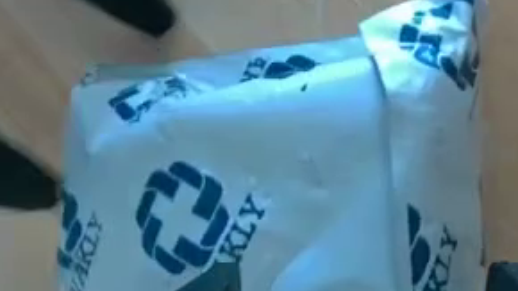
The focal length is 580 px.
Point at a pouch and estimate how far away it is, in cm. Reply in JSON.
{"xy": [275, 182], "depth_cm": 12.4}
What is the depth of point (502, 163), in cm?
15.2
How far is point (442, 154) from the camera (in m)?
0.118
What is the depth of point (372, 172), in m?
0.117
